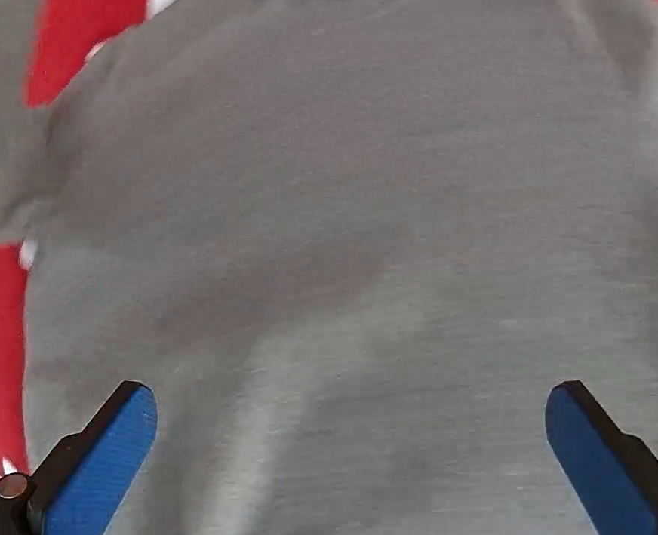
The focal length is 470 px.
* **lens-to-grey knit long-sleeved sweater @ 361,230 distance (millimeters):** 230
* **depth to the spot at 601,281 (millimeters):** 187
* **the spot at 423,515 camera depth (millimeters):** 191
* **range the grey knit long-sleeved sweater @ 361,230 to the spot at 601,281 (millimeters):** 120
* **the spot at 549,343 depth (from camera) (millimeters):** 190
